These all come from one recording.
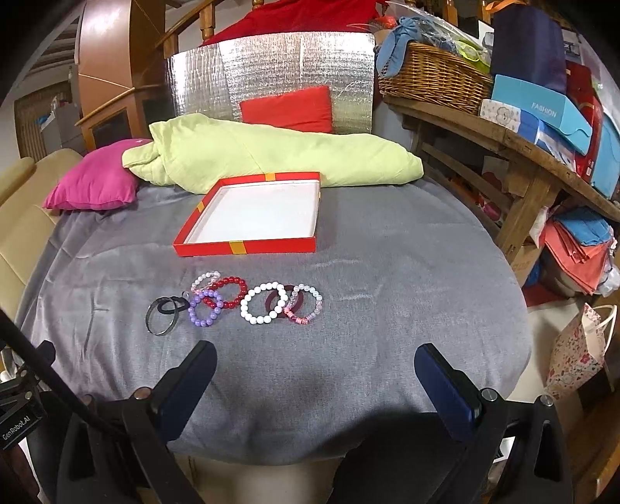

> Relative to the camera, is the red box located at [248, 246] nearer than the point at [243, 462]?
No
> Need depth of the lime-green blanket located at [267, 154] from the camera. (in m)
0.536 metres
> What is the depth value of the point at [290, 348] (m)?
0.273 metres
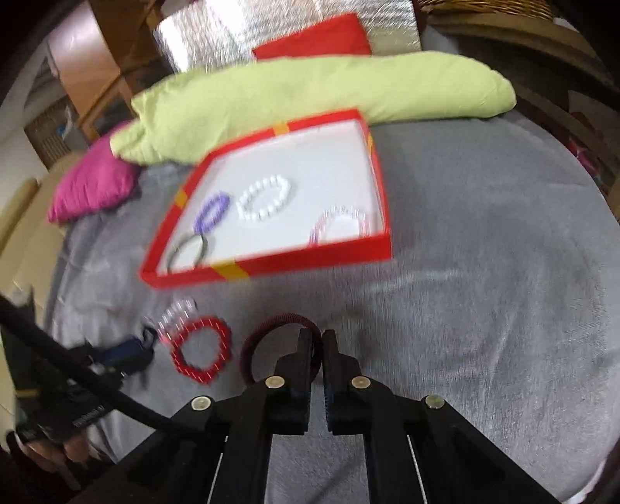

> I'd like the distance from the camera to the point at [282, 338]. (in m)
0.162 metres
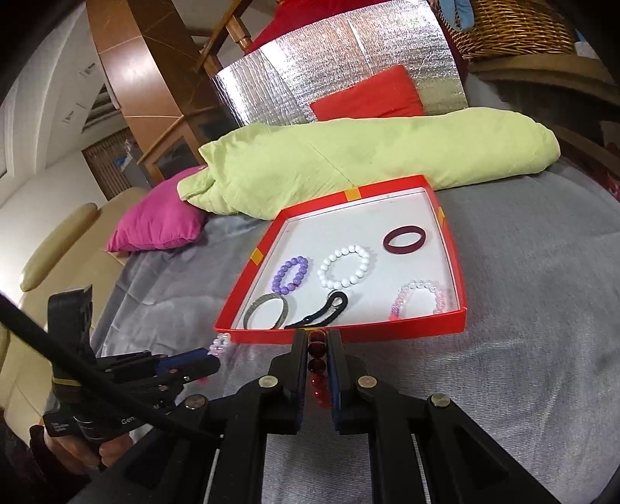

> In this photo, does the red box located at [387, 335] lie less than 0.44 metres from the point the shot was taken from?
Yes
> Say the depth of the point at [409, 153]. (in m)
0.328 metres
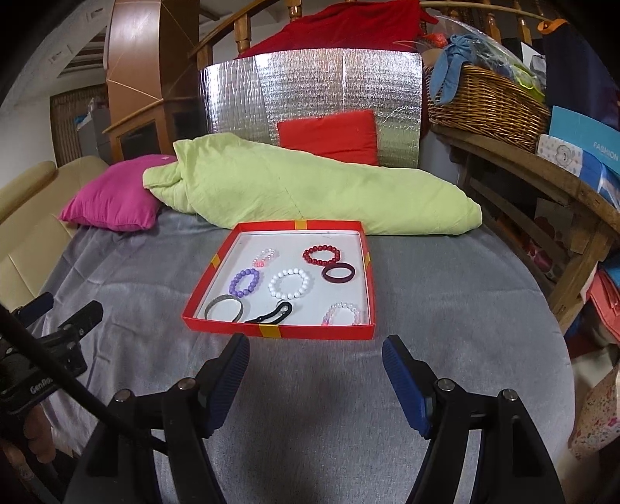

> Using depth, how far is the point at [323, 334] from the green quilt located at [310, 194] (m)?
0.314 metres
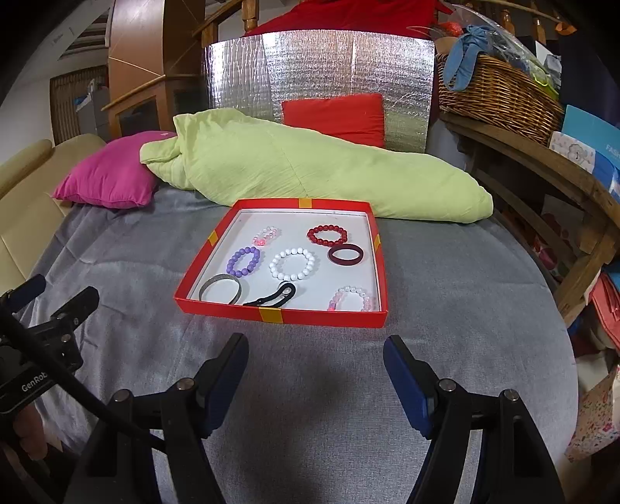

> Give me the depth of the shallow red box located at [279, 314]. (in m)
0.260 metres
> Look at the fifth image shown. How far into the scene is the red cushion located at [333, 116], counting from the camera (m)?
0.780 metres
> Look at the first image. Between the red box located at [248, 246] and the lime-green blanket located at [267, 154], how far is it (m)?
0.297 metres
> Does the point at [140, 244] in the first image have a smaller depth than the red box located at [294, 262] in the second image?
No
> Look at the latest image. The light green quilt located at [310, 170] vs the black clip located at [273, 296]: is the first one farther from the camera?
Yes
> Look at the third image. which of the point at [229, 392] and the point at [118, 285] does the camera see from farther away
The point at [118, 285]
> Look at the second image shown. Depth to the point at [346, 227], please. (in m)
0.194 metres
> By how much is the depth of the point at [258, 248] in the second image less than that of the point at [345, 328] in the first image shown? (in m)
0.077 metres
